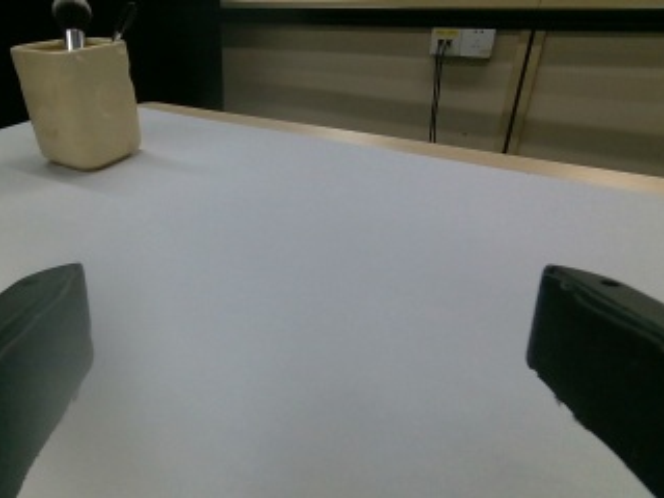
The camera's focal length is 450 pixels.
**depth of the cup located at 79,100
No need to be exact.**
40 cm.

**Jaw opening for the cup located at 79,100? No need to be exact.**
9 cm.

